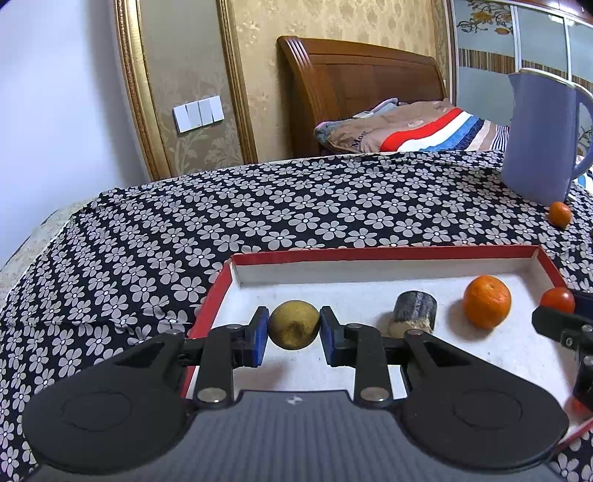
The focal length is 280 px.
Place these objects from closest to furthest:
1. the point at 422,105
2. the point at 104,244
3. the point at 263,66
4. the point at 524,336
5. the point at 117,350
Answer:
the point at 524,336 → the point at 117,350 → the point at 104,244 → the point at 263,66 → the point at 422,105

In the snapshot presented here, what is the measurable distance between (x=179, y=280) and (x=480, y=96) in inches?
143.87

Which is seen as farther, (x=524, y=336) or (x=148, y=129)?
(x=148, y=129)

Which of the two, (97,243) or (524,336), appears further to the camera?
(97,243)

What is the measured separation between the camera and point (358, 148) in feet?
3.018

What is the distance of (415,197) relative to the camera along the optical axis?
14.80 inches

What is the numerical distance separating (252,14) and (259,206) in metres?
0.954

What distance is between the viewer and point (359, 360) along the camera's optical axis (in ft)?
0.255

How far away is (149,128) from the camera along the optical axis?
2.318ft

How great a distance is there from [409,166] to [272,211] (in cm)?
26.6

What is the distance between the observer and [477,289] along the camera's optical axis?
0.184m

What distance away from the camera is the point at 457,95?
8.523ft

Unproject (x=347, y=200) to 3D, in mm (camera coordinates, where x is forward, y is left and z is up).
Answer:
(385, -77, 65)

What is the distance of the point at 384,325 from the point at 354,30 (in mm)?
1633

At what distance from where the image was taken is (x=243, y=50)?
0.855 meters

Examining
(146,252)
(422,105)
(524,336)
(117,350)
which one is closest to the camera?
(524,336)

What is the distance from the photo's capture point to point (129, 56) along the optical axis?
0.561 metres

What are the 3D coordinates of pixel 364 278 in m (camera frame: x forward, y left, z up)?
(0.245, -0.064, -0.029)

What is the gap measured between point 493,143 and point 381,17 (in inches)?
42.41

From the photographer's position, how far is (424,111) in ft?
4.291

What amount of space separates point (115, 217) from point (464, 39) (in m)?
3.816

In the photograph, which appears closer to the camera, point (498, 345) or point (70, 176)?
point (498, 345)

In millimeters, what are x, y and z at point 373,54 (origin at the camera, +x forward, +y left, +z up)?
(1265, -454, 1099)
